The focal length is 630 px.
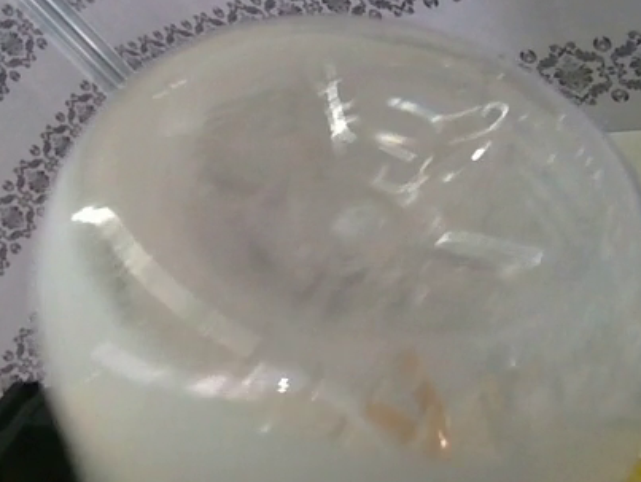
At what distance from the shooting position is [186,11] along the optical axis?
70.2cm

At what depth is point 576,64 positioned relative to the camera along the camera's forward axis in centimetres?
55.0

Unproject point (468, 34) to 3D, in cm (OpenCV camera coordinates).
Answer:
(12.9, -18.3, 57.0)

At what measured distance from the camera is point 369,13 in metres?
0.597

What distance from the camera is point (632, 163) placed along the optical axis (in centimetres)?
56.3

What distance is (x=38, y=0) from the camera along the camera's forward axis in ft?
2.510

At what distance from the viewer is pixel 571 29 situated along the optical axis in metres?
0.525

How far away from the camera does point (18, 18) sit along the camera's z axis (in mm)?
761

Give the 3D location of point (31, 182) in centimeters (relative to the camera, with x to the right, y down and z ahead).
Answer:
(-38.2, -7.8, 78.8)

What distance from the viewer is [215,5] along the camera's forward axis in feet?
2.216

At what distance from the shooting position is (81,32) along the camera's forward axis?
0.804 meters
